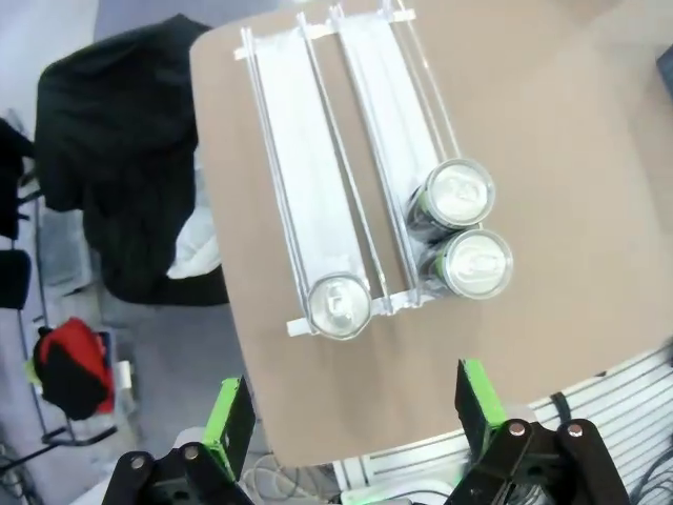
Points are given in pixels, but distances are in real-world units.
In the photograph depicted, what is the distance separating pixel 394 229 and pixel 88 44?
2.404m

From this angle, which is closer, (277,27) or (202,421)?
(277,27)

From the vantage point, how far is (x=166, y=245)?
891 mm

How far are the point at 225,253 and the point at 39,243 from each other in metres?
1.459

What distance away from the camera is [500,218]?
0.427m

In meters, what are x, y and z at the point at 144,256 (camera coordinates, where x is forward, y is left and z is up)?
(0.880, 0.509, 0.042)

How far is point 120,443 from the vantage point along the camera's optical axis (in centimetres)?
136.1

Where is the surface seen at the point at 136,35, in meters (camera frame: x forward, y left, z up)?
(0.562, 0.406, 0.464)

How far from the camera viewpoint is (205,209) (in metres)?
0.906

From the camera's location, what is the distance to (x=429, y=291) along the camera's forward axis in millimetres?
418

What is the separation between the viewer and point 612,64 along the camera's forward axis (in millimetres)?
425

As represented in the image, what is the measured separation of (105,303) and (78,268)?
0.209 meters

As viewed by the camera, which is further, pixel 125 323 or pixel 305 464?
pixel 125 323

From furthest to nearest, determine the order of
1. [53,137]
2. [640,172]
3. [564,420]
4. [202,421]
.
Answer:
[202,421], [53,137], [564,420], [640,172]

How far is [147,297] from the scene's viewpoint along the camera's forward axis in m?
0.937

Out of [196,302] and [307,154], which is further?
[196,302]

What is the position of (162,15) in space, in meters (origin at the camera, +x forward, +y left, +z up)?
(1.543, 0.973, 1.379)

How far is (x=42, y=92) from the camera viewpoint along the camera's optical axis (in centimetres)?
61.6

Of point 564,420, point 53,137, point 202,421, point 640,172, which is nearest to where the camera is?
point 640,172

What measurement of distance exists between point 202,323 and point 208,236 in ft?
1.895

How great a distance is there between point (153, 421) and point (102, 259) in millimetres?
792

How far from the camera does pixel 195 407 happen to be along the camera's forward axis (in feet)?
4.457

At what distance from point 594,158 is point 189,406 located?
4.923ft
